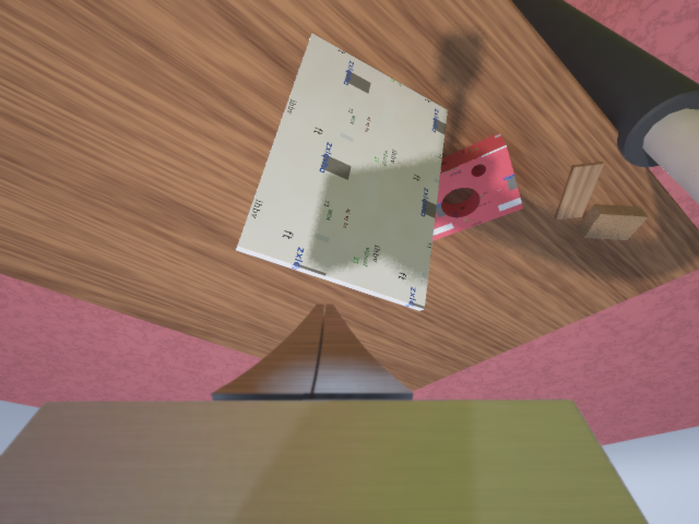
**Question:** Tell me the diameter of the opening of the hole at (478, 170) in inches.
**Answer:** 0.7

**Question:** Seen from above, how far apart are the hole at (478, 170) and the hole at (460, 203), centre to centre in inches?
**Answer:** 2.0

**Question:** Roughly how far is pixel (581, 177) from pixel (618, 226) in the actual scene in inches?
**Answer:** 4.1

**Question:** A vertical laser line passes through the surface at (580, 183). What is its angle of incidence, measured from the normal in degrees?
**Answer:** 0

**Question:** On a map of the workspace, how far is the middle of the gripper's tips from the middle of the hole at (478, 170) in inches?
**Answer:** 7.8

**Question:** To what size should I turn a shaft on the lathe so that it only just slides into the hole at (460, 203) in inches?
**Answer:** 1.9

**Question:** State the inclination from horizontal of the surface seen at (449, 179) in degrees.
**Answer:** 0

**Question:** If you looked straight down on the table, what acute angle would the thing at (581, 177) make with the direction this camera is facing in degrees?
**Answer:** 11

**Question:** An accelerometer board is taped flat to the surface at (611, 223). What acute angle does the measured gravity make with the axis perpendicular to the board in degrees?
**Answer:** 0

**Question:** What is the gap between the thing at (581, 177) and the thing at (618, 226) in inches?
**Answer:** 0.3

